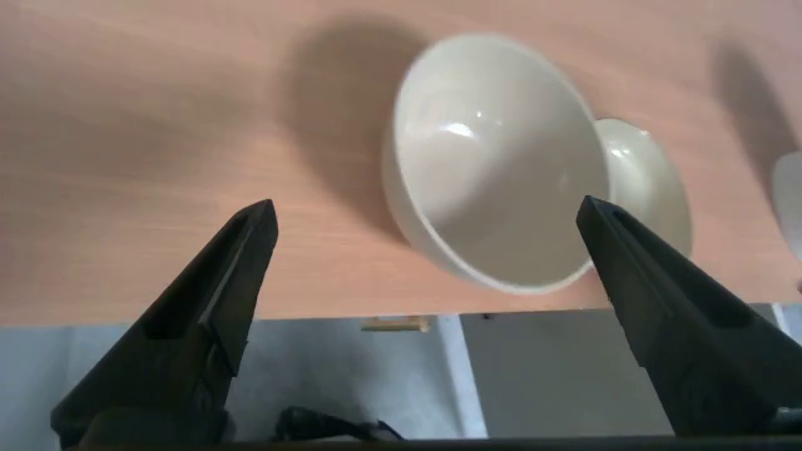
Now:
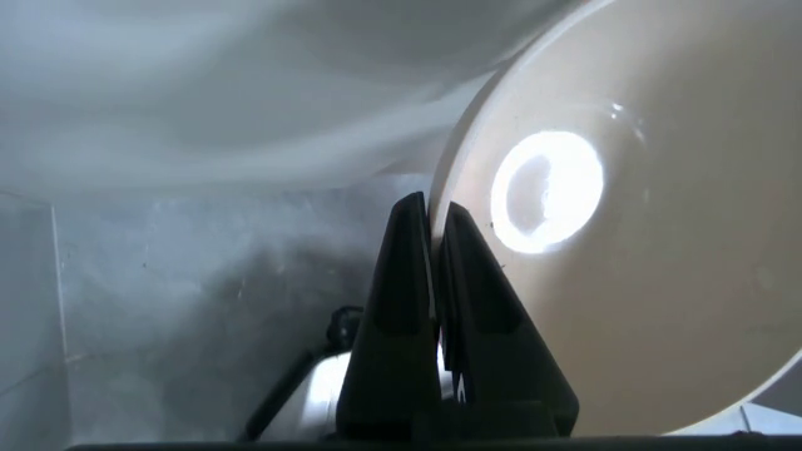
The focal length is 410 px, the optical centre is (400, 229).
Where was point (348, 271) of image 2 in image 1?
[301, 375]
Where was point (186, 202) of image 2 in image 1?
hidden
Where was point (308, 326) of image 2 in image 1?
[262, 421]
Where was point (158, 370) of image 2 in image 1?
out of view
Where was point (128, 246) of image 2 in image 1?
hidden
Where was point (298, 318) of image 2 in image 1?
[255, 414]
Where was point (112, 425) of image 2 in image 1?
out of view
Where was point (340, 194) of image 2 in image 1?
hidden
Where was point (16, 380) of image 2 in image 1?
out of view
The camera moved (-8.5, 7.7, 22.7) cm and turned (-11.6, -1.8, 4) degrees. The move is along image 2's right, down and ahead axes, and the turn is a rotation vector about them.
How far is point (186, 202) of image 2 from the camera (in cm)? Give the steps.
In image 1: hidden, so can't triangulate
Depth by eye ≈ 66.4 cm
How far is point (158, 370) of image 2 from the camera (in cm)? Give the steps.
In image 1: out of view, so can't triangulate
Depth by eye ≈ 64.3 cm
